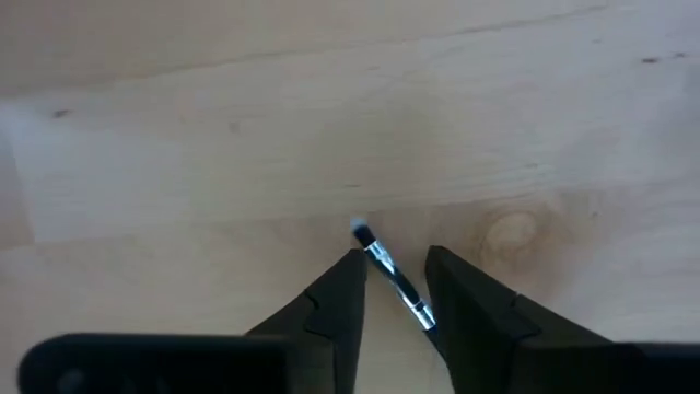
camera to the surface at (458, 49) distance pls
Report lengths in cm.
Its depth is about 9.0 centimetres.
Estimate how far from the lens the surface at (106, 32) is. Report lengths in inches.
3.7 inches from the camera.
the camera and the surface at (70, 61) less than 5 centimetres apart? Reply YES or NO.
NO
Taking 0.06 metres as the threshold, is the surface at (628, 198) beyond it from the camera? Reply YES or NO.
YES
